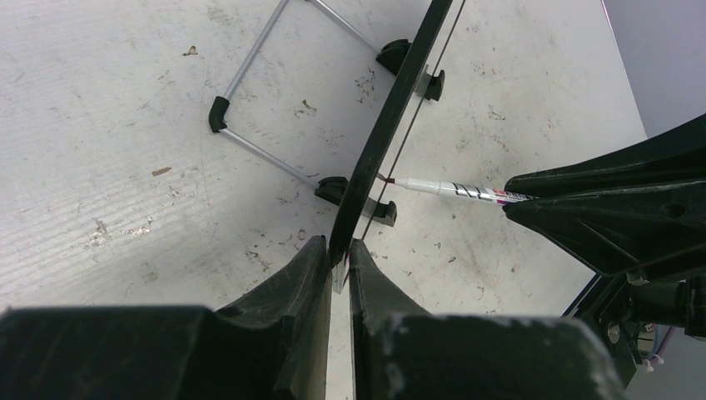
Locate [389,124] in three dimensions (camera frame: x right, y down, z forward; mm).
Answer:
(15, -32, 144)

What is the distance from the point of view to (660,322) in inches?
19.21

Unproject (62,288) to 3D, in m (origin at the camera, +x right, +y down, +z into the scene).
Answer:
(-0.171, 0.050, 0.212)

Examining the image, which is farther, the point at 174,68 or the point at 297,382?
the point at 174,68

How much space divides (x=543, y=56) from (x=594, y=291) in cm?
32.8

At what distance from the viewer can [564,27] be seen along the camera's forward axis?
51.8cm

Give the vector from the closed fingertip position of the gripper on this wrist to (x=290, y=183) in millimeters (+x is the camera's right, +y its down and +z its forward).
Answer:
(-43, -34, 140)

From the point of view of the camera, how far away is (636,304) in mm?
508

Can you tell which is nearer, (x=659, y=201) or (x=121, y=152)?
(x=659, y=201)

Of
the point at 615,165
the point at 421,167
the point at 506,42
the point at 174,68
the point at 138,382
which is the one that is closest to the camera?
the point at 138,382

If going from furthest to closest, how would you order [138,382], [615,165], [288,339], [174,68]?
[174,68] > [615,165] > [288,339] > [138,382]

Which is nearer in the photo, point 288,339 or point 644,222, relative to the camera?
point 288,339

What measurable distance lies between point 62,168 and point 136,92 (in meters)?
0.066

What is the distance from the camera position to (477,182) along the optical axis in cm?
39.8

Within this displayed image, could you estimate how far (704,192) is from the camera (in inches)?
7.02

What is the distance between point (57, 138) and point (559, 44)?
587 mm

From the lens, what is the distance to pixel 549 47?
49.4 centimetres

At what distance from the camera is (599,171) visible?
0.698 feet

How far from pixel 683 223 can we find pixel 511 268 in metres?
0.235

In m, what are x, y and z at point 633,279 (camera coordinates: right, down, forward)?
(0.180, 0.048, 0.227)

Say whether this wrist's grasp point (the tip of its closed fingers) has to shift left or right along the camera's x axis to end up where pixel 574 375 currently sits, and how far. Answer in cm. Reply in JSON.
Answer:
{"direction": "right", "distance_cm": 2.4}

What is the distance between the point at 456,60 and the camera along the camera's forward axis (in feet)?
1.313

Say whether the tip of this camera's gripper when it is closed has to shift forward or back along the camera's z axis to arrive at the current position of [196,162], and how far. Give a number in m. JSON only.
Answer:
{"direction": "forward", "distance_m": 0.106}

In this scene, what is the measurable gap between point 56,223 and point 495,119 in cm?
42.2

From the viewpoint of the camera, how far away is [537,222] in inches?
8.88

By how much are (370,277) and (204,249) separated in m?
0.189

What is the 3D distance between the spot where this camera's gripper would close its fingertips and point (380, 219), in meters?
0.167
